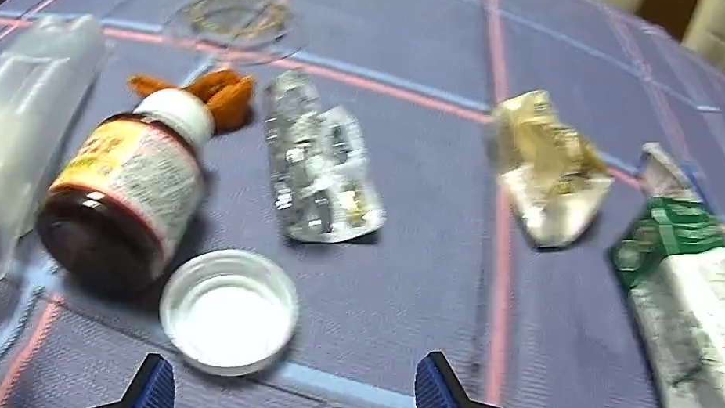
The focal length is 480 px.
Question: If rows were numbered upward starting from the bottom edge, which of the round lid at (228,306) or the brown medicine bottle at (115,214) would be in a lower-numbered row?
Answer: the round lid

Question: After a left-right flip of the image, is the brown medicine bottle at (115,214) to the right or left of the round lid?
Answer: right

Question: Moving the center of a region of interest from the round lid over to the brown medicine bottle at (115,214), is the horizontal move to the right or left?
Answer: left

